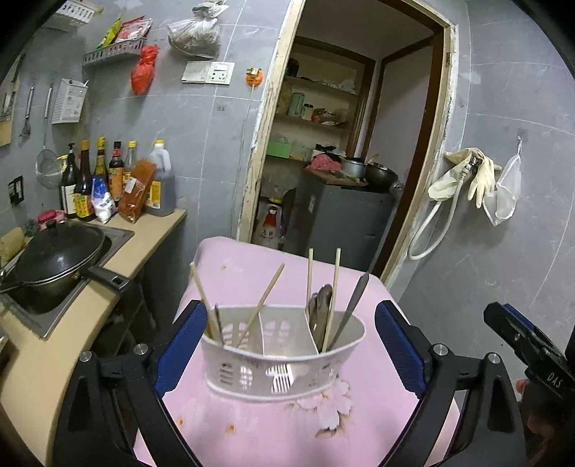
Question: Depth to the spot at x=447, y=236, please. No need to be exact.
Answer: It's 79 centimeters away.

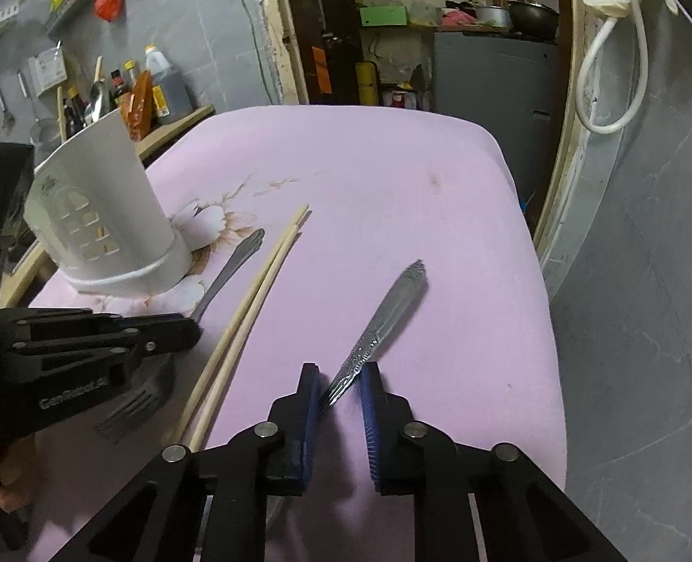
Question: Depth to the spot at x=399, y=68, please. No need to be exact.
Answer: It's 145 centimeters away.

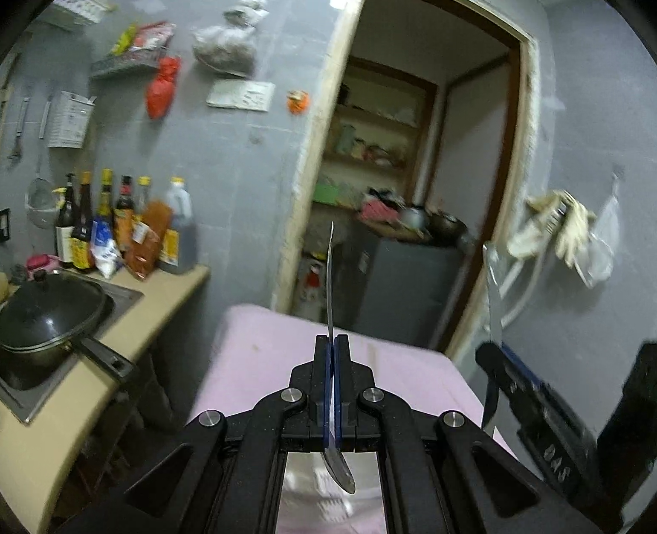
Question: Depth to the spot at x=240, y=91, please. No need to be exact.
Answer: It's 56 centimeters away.

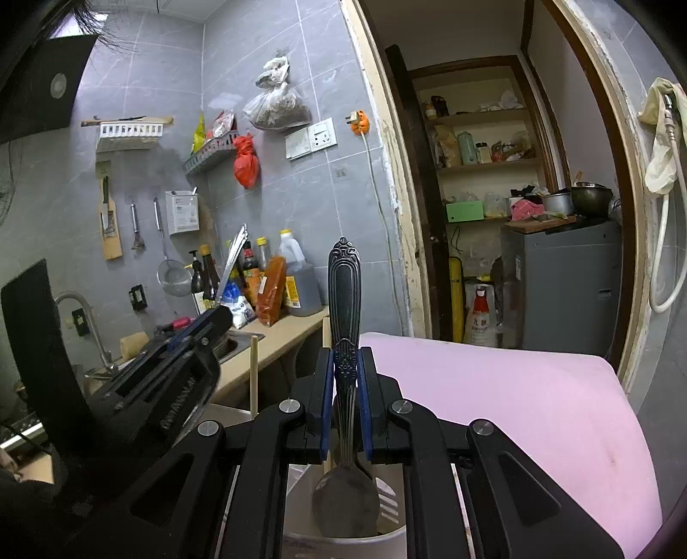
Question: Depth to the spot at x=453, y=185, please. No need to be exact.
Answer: It's 169 centimeters away.

